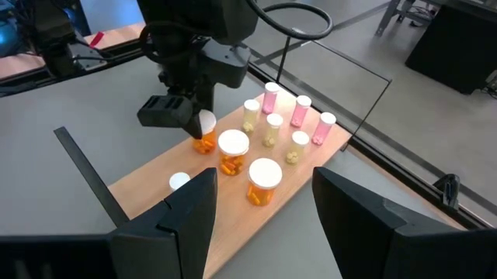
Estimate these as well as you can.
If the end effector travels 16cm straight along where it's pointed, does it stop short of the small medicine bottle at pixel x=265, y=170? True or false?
True.

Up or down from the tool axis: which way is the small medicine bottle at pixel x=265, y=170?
Down.

